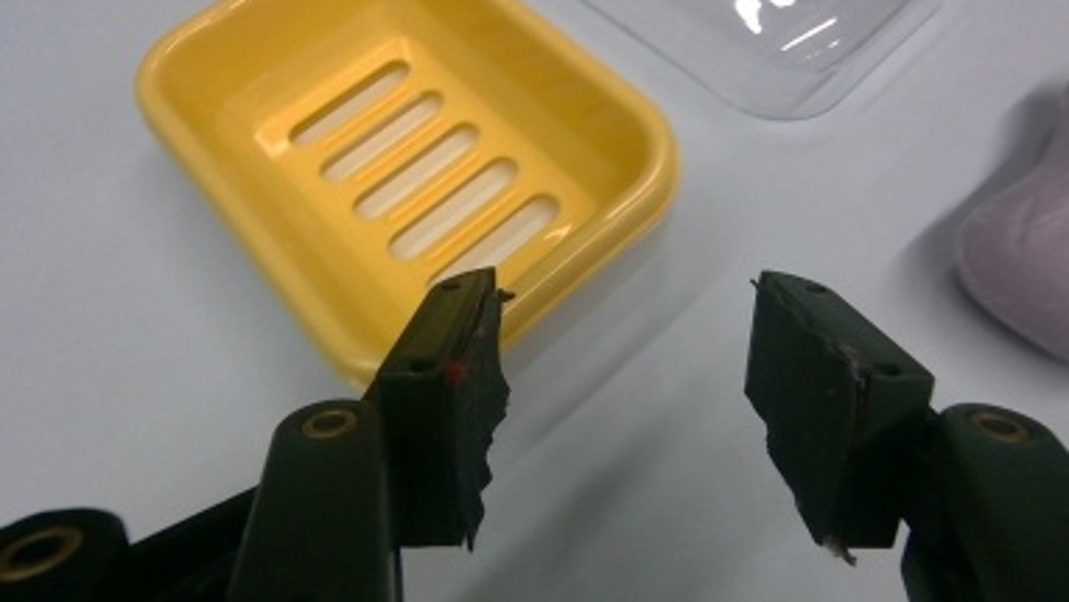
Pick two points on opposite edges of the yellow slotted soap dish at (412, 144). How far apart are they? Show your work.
True size ≈ 9.0 cm
Edges: (252, 257), (549, 29)
Size in pixels = √((549 - 252)² + (257 - 29)²) = 374 px
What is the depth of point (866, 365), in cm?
7.3
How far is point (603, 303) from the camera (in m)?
0.16
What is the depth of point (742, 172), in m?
0.18
